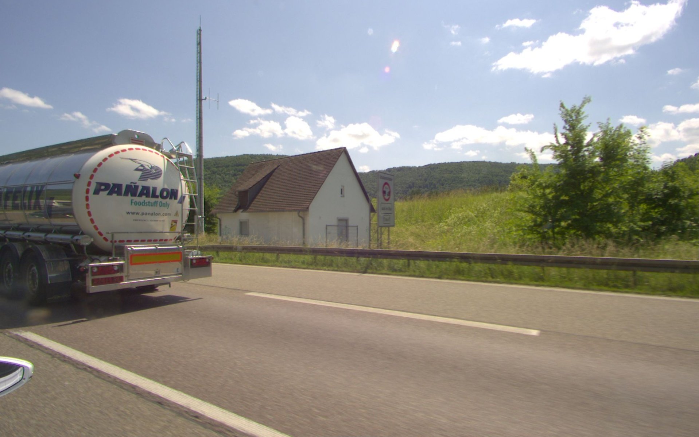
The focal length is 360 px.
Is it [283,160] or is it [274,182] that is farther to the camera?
[283,160]

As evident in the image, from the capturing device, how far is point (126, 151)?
6684mm

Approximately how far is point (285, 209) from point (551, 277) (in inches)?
653

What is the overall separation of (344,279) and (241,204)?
17.9 metres

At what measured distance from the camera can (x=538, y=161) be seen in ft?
50.2

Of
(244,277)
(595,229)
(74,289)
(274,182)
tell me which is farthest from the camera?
(274,182)

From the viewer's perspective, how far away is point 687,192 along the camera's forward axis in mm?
13643

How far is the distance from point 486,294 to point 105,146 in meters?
8.87

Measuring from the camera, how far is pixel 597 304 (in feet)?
23.7

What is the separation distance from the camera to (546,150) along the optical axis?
15264 millimetres

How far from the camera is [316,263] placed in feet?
45.0

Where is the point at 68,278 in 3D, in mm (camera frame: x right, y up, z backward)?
(-5337, -1092, -6774)

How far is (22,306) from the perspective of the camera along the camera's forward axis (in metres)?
6.95

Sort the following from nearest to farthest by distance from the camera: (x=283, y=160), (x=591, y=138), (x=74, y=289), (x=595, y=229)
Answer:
(x=74, y=289), (x=595, y=229), (x=591, y=138), (x=283, y=160)

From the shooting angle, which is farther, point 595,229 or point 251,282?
point 595,229

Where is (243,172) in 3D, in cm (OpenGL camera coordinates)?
(-901, 377, -3061)

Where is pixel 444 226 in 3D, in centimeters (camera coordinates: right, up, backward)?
(648, -53, -2436)

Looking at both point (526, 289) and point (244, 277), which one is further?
point (244, 277)

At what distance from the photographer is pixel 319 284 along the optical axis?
31.9 feet

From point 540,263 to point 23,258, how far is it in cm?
1223

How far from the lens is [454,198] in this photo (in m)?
28.4

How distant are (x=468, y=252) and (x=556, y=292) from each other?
4454mm

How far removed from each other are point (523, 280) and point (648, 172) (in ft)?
29.1
